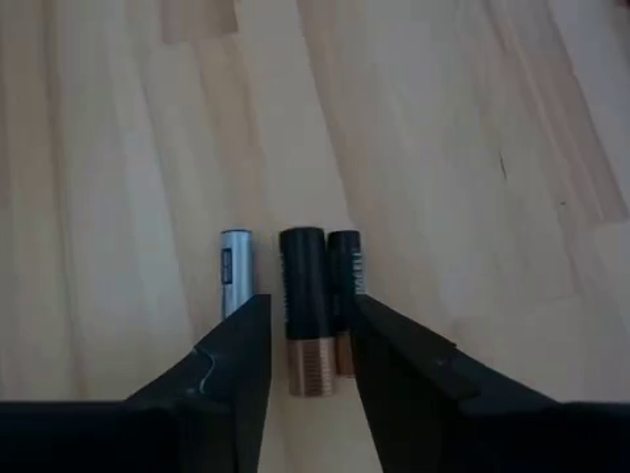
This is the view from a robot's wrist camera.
Where is the silvery-blue battery seen at (x=238, y=251) left-right relative to the gripper fingers, and how far?
Answer: Left 1.9 cm.
Robot, how far are your fingertips from the Duracell battery seen at (x=310, y=334)?
Answer: 1.5 cm.
